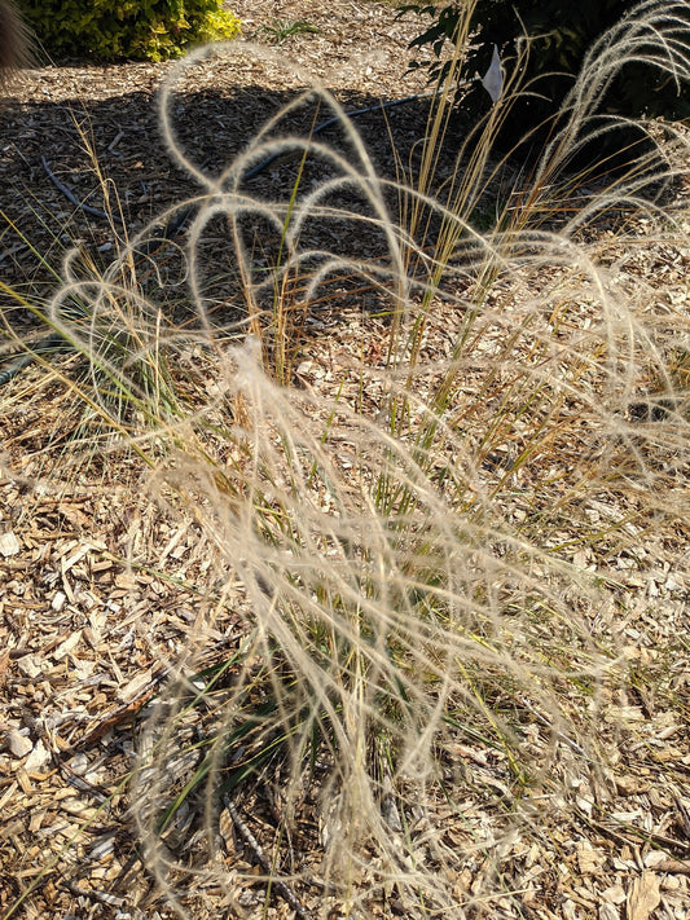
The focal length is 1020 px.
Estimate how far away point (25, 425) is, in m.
2.066
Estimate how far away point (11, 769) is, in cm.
157.1
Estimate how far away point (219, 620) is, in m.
1.768
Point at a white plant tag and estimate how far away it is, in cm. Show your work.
Pixel: (493, 76)
Edge pixels: (492, 101), (495, 45)
Size in the image = sqrt((495 - 492)^2 + (101 - 45)^2) = 56 px
Real size ≈ 9.5 cm
Depth = focal length * real size / size in the image = 1020 * 9.5 / 56 = 173.0 cm
